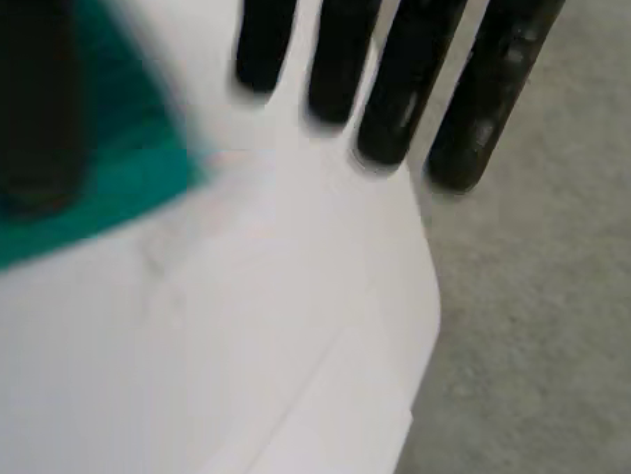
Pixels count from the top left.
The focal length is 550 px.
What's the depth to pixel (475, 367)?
about 634 millimeters
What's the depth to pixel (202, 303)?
about 241 millimeters
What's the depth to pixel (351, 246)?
about 403 millimeters
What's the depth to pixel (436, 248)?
about 596 millimeters
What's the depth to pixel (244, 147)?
about 289 millimeters
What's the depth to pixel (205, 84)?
about 265 millimeters
